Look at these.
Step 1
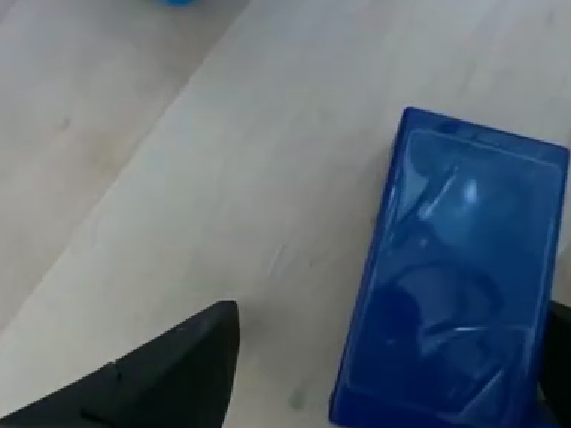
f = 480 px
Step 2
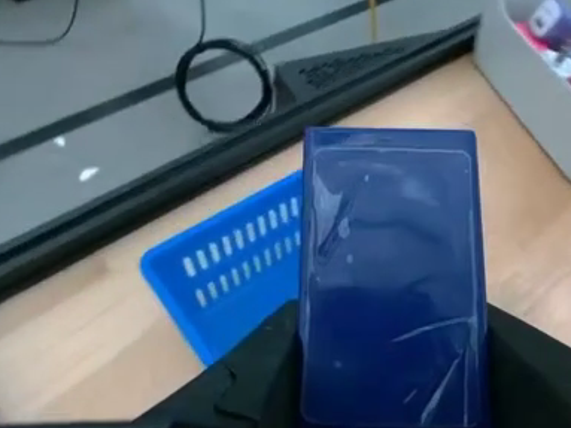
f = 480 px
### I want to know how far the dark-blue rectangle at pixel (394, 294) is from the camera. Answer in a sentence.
I'd say 8.6 cm.

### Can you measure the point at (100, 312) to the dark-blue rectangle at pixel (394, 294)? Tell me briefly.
Roughly 22.4 cm in a straight line.

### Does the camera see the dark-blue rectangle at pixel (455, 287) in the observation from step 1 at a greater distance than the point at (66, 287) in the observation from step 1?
no

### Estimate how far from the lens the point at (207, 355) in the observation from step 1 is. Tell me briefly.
8.8 cm from the camera.

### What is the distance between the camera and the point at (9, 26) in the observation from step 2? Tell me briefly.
200.9 cm or so.

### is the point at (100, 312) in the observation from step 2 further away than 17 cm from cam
yes

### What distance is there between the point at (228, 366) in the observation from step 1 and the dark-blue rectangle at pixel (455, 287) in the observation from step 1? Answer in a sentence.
They're about 4.8 cm apart.

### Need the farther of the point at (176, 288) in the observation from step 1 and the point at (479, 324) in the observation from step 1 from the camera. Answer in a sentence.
My answer is the point at (176, 288) in the observation from step 1.

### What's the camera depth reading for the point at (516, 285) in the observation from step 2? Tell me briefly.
28.0 cm from the camera.

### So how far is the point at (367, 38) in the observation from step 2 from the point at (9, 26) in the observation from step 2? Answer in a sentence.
It comes to 139.6 cm.

